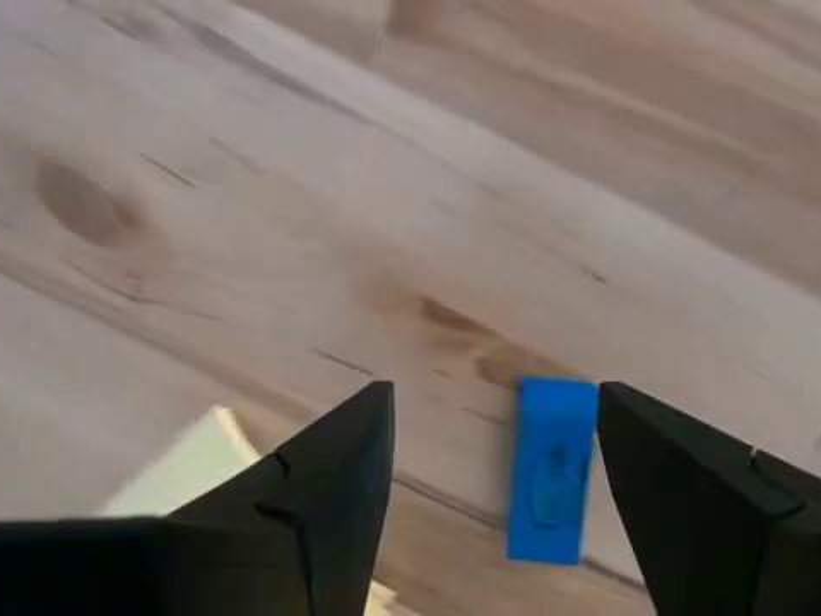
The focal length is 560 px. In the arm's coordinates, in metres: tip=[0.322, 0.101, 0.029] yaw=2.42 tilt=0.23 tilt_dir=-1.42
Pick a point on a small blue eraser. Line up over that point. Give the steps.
Small blue eraser: pixel (556, 404)
Going straight down, the gripper lands at: (518, 353)
Gap right in the picture ≈ 0.010 m
Gap up in the picture ≈ -0.013 m
Picture right, in the arm's axes = (cos(yaw), sin(yaw)) = (cos(2.42), sin(2.42)) = (-0.751, 0.661)
Picture up, in the arm's axes = (-sin(yaw), cos(yaw)) = (-0.661, -0.751)
Move = gap right · picture right + gap up · picture up = 0.010 · (-0.751, 0.661) + (-0.013) · (-0.661, -0.751) = (0.001, 0.016) m
New position = tip + move = (0.322, 0.101) + (0.001, 0.016) = (0.323, 0.117) m
Distance to move = √(0.001² + 0.016²) = 0.016 m
Lined up before moving (within 0.02 m)? 0.016 < 0.02, so yes
